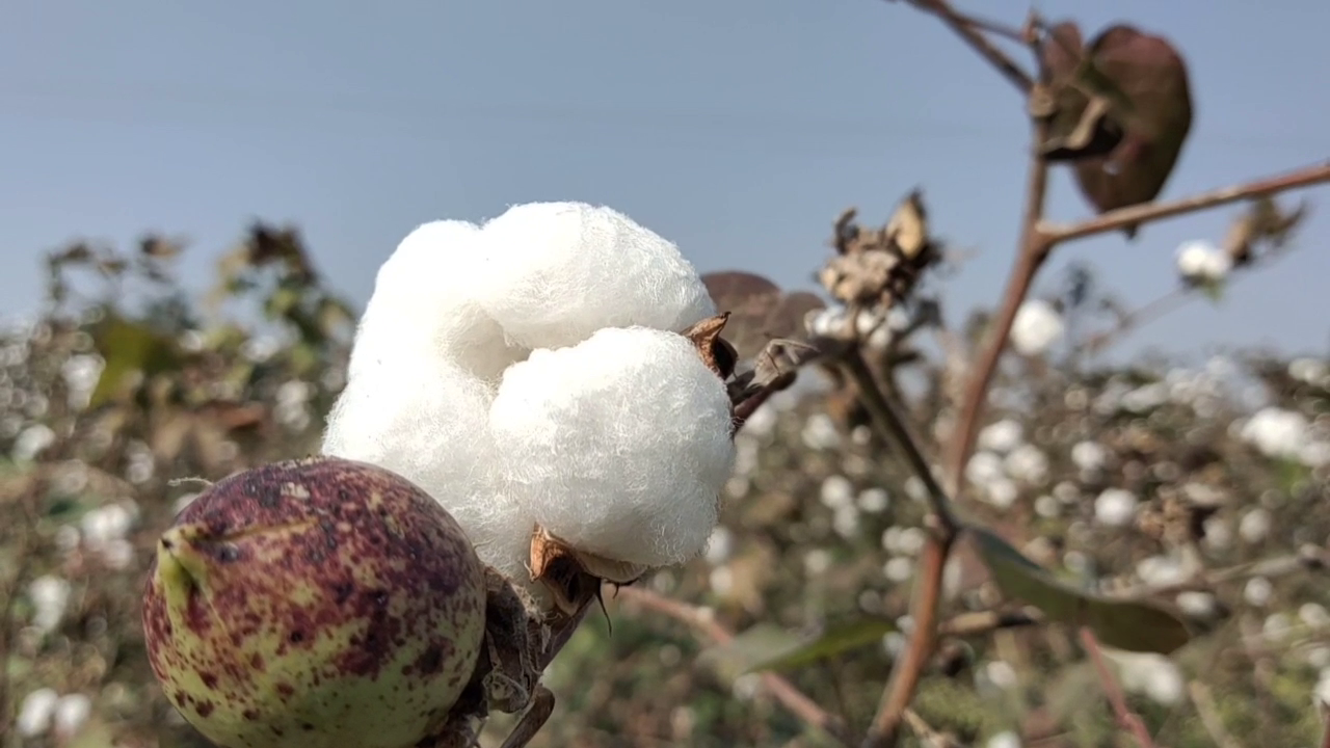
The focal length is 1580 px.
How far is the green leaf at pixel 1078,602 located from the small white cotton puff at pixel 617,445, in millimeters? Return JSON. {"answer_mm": 136}
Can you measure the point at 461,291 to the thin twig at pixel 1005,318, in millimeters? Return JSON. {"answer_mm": 171}
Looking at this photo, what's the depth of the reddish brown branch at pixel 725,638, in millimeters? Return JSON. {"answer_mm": 471}
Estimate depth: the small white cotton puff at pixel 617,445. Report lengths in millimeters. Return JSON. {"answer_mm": 259}
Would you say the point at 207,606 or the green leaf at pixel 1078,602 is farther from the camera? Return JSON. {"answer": "green leaf at pixel 1078,602"}
